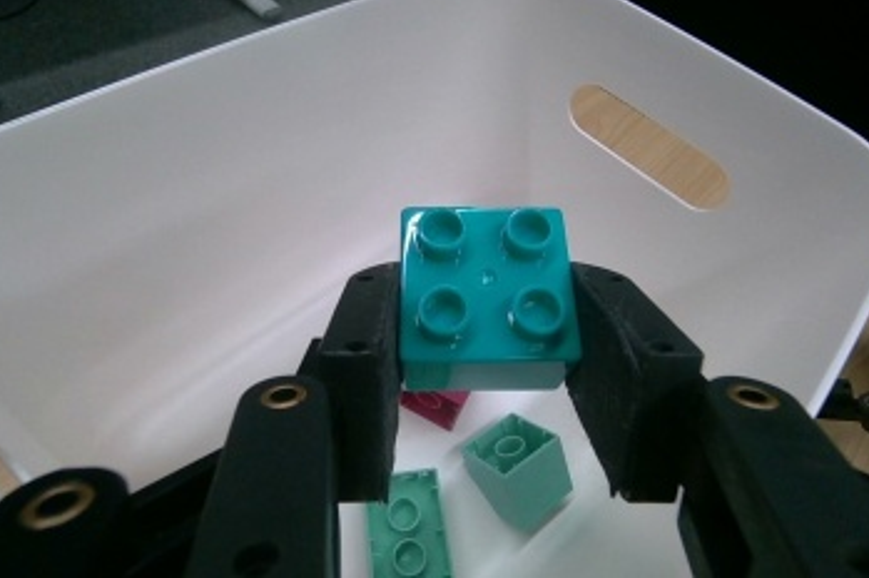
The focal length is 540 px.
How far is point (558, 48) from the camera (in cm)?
24.6
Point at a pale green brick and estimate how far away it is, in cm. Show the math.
Position in the image: (516, 467)
Edge pixels: (491, 424), (554, 514)
Apparent size = √((554 − 491)² + (514 − 424)²) = 110 px
Real size ≈ 4.6 cm
Distance from the camera = focal length × real size / apparent size = 540 × 4.6 / 110 = 22.6 cm
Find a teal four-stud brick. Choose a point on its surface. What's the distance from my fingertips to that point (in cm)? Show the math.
Where the fingertips would meet: pixel (477, 315), depth ≈ 11.4 cm
Teal four-stud brick: pixel (486, 297), depth ≈ 9.9 cm
Ahead = object depth − fingertip depth = 9.9 − 11.4 = -1.5 cm
Right of the fingertips ≈ 0.0 cm
Down from the fingertips ≈ -0.4 cm
Straight-line distance = √(ahead² + right² + down²) = √((-1.5)² + 0.0² + (-0.4)²) = 1.6 cm
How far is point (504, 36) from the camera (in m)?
0.248
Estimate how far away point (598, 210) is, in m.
0.277
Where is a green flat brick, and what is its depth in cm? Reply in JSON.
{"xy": [407, 526], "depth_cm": 21.6}
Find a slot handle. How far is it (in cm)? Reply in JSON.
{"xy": [648, 145], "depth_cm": 40.9}
